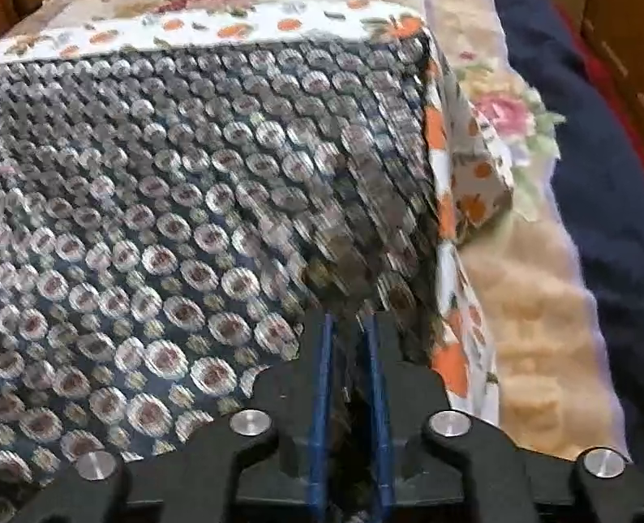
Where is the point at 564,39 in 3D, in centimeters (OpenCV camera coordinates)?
(54.1, -48.2, 98.5)

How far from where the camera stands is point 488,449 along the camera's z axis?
0.071 meters

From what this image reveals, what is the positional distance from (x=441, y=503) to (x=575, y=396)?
1.653 feet

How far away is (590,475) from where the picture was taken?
64 mm

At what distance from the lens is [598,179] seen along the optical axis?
69.4cm

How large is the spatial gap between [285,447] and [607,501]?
1.91 inches

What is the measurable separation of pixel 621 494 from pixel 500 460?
1.9 centimetres

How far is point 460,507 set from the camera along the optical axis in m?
0.068

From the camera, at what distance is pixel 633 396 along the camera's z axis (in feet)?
1.554

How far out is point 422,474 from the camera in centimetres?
7.2

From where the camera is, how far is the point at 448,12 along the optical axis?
40.54 inches

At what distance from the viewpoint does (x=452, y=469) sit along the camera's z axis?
73 mm

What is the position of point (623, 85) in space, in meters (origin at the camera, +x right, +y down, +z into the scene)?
(1.065, -0.592, 1.525)

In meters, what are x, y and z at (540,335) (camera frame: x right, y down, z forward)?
(0.243, 0.088, 0.543)

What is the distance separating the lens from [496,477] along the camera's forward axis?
0.066m
